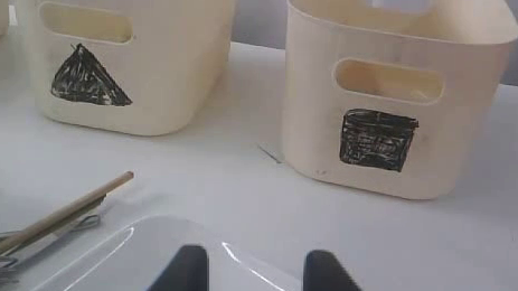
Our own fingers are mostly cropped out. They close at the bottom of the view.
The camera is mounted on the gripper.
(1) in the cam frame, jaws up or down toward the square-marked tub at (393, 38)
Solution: Shift up.
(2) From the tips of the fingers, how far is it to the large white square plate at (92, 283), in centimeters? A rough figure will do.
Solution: 24 cm from the fingertips.
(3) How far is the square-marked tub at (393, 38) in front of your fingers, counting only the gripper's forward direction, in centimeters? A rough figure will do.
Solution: 25 cm.
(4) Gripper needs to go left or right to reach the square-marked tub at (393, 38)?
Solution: Right, I think.
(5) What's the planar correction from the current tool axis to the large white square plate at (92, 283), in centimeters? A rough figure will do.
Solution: Shift 10 cm to the left and 13 cm down.
